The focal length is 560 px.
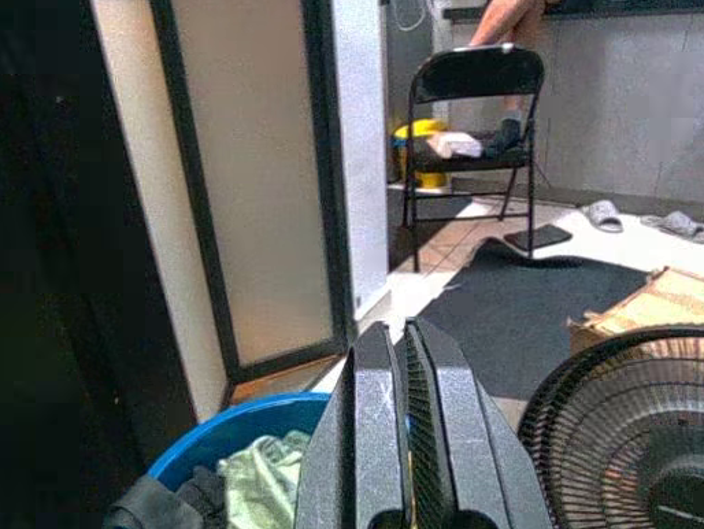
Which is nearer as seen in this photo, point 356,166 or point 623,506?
point 623,506

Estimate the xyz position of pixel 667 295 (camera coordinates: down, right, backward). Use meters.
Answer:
(0.072, 0.734, -1.313)

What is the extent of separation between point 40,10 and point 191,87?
2.138 feet

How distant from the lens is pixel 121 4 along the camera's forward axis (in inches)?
34.79

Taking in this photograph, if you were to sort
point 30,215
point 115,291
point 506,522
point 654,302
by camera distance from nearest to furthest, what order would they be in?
point 506,522 < point 30,215 < point 115,291 < point 654,302

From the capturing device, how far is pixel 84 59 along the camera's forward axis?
0.53m

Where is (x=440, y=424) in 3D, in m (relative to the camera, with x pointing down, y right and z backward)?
(0.023, 0.013, -0.080)

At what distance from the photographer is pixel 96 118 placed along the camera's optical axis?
1.795ft

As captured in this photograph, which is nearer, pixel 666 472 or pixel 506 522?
pixel 506 522

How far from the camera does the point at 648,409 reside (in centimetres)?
52.9

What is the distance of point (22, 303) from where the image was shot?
0.52 metres

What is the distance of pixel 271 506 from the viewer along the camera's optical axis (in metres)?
0.52

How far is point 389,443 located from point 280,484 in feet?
1.64

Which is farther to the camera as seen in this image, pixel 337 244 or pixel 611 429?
pixel 337 244

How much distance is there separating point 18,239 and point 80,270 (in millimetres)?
72

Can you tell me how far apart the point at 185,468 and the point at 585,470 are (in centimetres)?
40.3

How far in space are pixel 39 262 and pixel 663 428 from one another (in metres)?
0.60

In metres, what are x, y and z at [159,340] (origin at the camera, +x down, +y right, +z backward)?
(0.092, -0.233, -0.671)

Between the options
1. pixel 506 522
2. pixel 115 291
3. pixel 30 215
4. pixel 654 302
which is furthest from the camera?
pixel 654 302

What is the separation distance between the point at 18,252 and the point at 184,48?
2.338ft

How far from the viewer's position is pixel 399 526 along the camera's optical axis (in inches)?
2.78

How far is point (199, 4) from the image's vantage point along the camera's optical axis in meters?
1.07

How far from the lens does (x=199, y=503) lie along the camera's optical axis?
532mm
